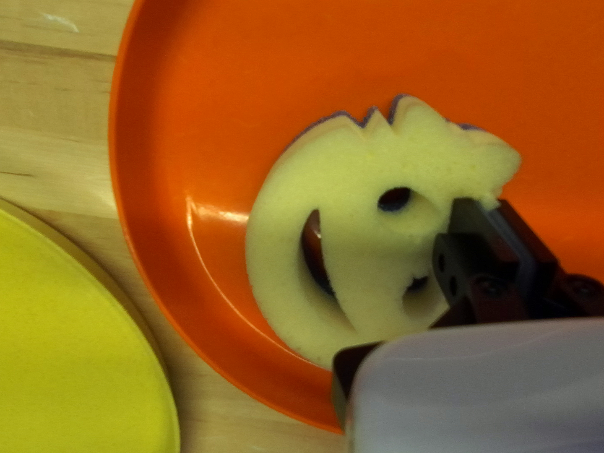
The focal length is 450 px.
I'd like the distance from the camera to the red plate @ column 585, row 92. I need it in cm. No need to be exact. 18 cm
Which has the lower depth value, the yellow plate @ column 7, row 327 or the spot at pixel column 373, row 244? the spot at pixel column 373, row 244
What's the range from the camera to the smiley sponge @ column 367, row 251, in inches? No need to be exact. 6 in
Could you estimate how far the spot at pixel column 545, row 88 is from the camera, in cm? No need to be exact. 18 cm
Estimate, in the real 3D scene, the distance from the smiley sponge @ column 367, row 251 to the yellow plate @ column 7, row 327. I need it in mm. 184 mm
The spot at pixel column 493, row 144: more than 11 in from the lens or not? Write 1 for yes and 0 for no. 0
